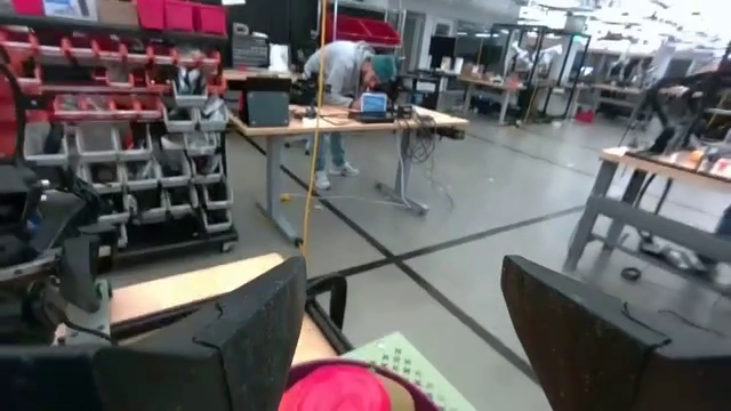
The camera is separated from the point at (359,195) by 3.33 m.
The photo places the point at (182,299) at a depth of 0.63 m.
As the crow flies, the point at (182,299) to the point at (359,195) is 2.72 m.
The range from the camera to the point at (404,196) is 3.18 m.
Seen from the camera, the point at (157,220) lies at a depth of 2.02 m.
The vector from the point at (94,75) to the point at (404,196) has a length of 2.23 m.
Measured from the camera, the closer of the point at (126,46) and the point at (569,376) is the point at (569,376).
